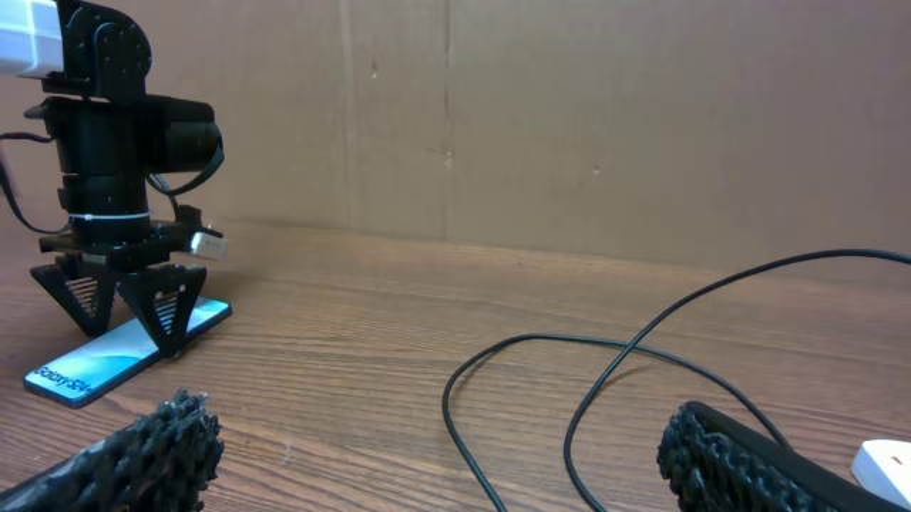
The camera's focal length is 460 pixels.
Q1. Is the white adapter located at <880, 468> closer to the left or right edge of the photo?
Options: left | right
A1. right

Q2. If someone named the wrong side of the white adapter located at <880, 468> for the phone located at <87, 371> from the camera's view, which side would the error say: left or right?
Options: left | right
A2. right

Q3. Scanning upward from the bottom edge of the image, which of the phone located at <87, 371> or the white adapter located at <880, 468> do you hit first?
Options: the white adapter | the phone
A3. the white adapter

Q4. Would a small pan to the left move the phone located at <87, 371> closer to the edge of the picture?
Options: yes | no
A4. no

